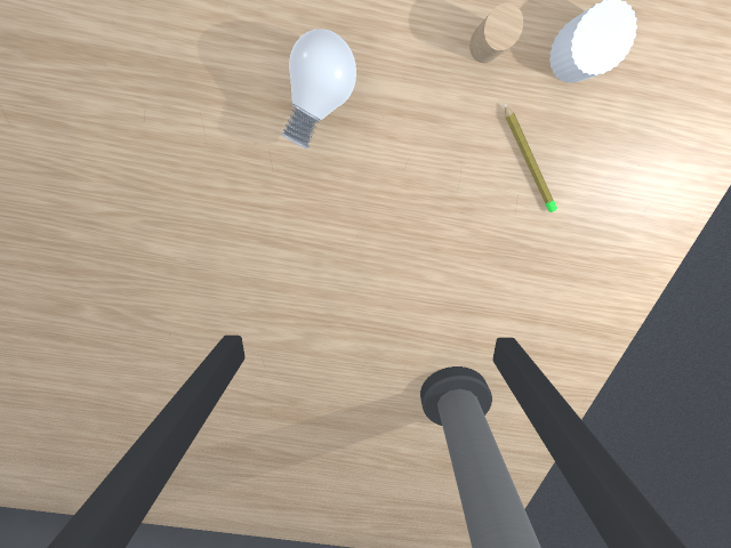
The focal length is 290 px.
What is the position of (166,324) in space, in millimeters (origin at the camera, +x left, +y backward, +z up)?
(246, -361, -63)

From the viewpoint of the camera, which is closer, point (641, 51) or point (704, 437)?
point (641, 51)

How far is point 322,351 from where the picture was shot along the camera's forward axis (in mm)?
372

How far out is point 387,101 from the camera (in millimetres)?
263

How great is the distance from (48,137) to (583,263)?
1.823ft

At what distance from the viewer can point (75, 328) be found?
14.39 inches

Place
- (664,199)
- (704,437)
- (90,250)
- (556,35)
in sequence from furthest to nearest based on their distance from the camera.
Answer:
1. (704,437)
2. (90,250)
3. (664,199)
4. (556,35)

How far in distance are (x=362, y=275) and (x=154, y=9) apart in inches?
11.49

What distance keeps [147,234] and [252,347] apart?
0.570ft

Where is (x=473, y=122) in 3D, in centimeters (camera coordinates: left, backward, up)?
(-9.9, -26.8, 13.9)

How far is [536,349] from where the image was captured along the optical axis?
0.365m

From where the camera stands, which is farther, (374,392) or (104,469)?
(104,469)

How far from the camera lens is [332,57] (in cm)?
21.0

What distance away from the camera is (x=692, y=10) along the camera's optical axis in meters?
0.234

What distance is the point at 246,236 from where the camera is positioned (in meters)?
0.315

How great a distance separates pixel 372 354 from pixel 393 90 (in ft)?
0.948

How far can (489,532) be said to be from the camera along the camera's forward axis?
8.86 inches
